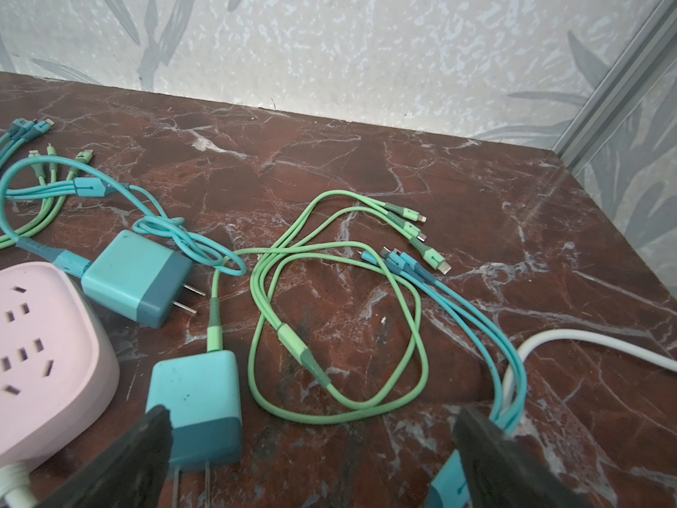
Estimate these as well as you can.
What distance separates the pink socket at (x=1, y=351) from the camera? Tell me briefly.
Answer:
Its depth is about 11.8 cm.
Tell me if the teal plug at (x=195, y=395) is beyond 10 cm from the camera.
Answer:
yes
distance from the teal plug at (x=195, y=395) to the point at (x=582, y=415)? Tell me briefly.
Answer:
Roughly 22.2 cm in a straight line.
